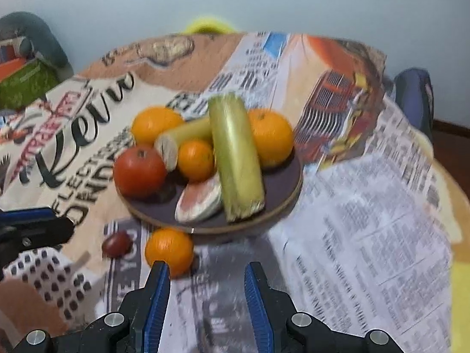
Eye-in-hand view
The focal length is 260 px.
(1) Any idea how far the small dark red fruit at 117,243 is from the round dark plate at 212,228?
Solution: Approximately 8.6 cm.
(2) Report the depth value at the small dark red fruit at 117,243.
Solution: Approximately 22.2 cm.
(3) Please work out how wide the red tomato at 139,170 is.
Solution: Approximately 4.8 cm.
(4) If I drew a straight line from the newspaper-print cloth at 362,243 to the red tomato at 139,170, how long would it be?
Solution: Approximately 20.3 cm.
